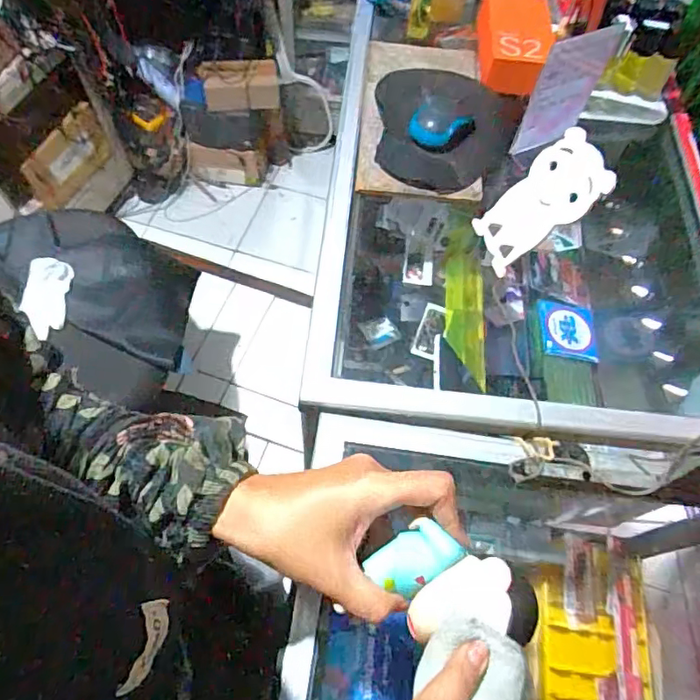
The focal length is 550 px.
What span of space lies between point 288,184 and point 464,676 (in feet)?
5.918

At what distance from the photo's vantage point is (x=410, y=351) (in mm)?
737

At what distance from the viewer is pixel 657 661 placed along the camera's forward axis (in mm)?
773

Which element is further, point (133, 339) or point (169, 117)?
point (169, 117)

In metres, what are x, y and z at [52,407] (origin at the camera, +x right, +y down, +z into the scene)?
(-0.184, 0.036, 0.339)

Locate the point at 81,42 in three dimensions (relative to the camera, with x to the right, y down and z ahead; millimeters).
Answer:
(-684, -782, 1393)

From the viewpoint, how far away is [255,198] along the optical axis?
188.2 cm

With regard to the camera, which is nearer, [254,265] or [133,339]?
[133,339]

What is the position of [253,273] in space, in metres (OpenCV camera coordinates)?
(-0.302, -0.241, 1.722)

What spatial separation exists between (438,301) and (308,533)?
1.688 feet

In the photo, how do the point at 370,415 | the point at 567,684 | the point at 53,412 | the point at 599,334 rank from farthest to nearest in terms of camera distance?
the point at 599,334
the point at 567,684
the point at 370,415
the point at 53,412

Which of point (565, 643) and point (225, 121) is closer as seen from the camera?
point (565, 643)

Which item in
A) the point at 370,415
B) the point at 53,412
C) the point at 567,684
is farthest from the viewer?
the point at 567,684

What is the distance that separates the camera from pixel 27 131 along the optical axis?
137.9cm

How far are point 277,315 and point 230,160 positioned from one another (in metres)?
0.564

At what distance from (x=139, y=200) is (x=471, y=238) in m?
1.355

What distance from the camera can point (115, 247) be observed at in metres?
1.143

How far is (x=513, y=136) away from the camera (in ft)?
2.314

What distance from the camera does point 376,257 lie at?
86.0 cm

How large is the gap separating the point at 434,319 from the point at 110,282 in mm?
694

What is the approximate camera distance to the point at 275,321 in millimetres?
1628

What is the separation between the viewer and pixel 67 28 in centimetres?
134.0

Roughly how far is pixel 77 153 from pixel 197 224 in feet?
1.354
